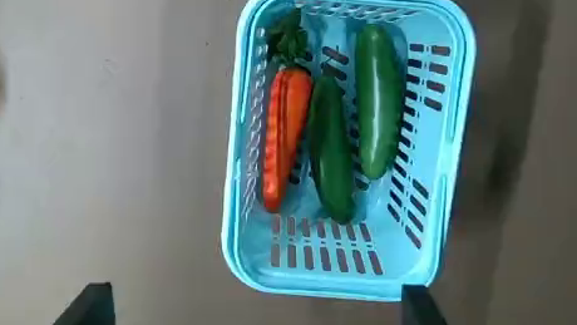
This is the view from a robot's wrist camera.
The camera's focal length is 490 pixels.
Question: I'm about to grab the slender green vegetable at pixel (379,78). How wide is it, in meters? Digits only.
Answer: 0.048

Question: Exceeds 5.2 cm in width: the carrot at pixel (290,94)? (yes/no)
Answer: No

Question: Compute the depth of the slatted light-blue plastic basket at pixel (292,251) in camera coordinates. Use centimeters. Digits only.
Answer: 48.6

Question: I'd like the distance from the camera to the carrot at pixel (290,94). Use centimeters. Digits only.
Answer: 51.7

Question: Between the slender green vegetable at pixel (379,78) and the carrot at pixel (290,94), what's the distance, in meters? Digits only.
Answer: 0.097

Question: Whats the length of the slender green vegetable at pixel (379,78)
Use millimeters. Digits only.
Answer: 160

